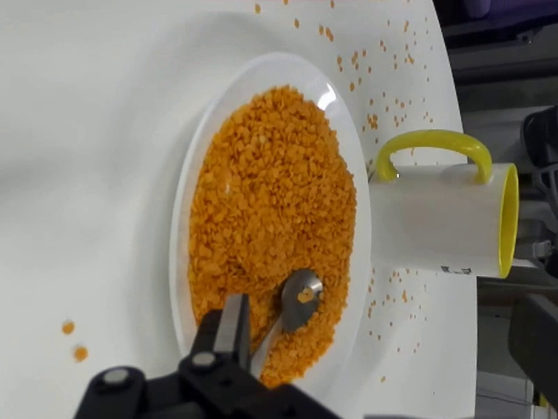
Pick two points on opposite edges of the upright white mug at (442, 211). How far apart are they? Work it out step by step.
Real size ≈ 9.8 cm
Edges: (437, 269), (451, 131)
Size in pixels = √((451 - 437)² + (269 - 131)²) = 139 px
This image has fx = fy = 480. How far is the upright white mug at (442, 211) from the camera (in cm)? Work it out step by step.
Distance from the camera = focal length × real size / size in pixels = 480 × 9.8 / 139 = 33.8 cm
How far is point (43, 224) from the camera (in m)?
0.14
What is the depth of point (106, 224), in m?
0.16
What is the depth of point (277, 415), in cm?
9.1
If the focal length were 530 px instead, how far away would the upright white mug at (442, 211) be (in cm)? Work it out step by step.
Distance from the camera = focal length × real size / size in pixels = 530 × 9.8 / 139 = 37.4 cm
